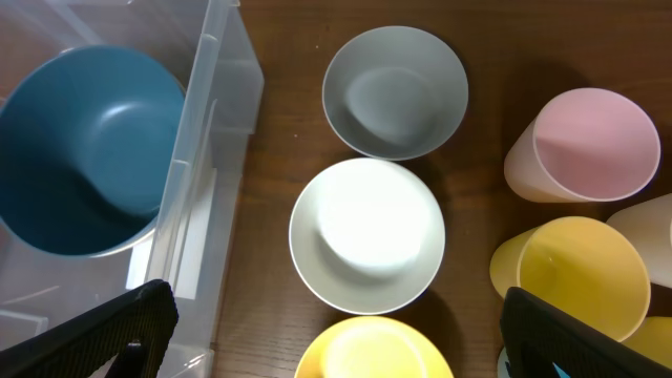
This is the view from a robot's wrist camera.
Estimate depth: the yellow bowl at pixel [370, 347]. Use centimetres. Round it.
29
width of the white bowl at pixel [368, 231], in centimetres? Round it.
12
